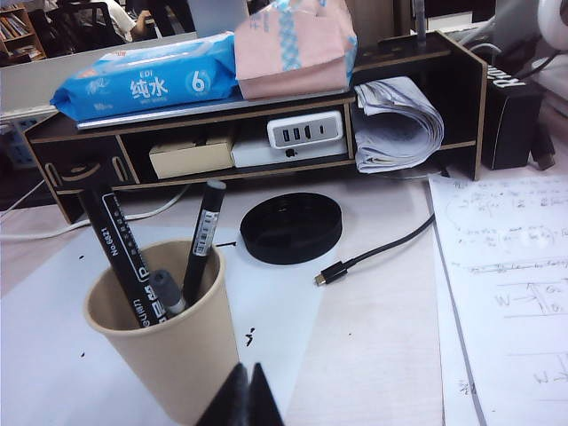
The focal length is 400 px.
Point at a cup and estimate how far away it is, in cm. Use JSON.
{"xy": [182, 357], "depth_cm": 20.7}
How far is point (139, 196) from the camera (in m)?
0.527
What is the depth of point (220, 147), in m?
0.442
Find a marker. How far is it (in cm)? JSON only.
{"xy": [214, 194], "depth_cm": 22.2}
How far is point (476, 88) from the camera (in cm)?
39.3
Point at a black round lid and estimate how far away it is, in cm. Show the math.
Position in the image: (290, 228)
Edges: (243, 238), (341, 218)
Apparent size = √((341 - 243)² + (238 - 218)²) = 100 px
True size ≈ 9.6 cm
Depth = focal length × true size / apparent size = 400 × 9.6 / 100 = 38.4 cm
